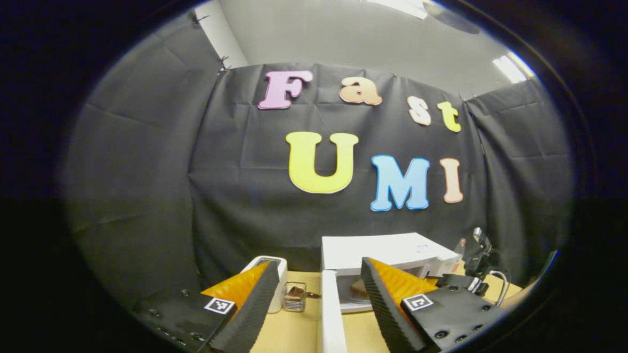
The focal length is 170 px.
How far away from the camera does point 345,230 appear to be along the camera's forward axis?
786mm

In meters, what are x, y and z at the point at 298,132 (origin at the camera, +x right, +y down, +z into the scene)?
(-0.076, -0.250, 0.823)

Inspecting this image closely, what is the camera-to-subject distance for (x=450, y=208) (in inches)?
31.09

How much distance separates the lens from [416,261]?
37.1 cm

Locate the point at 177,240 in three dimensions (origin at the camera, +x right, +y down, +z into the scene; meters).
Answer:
(-0.648, 0.329, 0.552)

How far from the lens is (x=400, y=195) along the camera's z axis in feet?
2.654

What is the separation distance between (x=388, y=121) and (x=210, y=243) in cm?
121.7

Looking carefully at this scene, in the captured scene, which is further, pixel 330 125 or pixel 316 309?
pixel 330 125

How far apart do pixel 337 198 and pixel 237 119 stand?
69.1 cm

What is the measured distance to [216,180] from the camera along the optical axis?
2.386 ft

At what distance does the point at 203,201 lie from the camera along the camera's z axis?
0.705 m

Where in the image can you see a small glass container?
[294,297]

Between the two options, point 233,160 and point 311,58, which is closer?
point 233,160

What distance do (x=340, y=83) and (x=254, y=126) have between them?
1.919ft

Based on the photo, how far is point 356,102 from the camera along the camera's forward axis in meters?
0.877

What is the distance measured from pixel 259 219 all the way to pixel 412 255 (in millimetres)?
651

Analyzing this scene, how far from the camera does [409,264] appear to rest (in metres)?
0.371

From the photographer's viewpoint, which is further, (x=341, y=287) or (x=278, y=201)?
(x=278, y=201)

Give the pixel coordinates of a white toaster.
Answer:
(282, 273)
